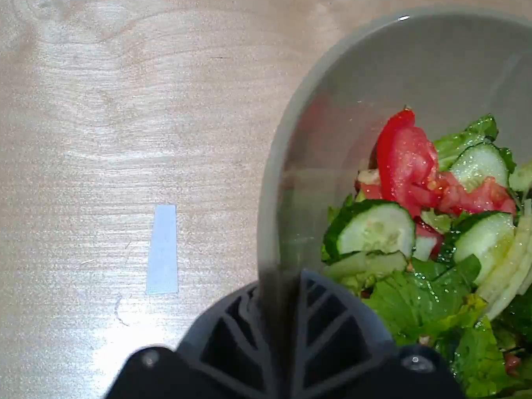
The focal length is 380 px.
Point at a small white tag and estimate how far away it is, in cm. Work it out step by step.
Location: (161, 281)
Edge pixels: (161, 204), (161, 293)
Size in the image = 293 - 204 = 89 px
True size ≈ 4.5 cm
Depth = focal length × true size / size in the image = 380 × 4.5 / 89 = 19.2 cm
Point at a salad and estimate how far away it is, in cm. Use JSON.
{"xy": [530, 278], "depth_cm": 13.9}
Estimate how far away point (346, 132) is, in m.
0.147
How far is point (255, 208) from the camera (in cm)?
20.5
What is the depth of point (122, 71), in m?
0.229
